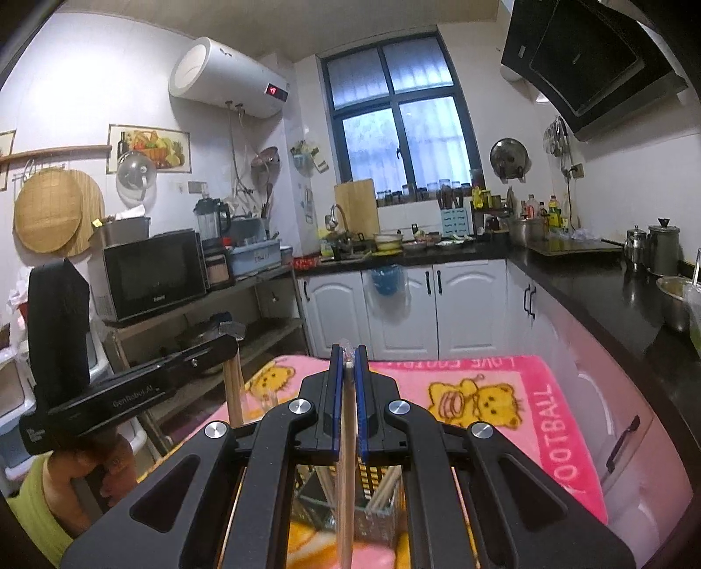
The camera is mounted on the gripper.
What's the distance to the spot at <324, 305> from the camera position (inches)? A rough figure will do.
66
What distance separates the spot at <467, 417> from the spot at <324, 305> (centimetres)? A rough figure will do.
130
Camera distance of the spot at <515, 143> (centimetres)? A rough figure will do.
140
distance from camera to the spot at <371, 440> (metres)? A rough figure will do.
0.07
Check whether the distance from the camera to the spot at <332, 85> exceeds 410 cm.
no
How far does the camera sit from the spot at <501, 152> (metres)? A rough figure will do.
1.47
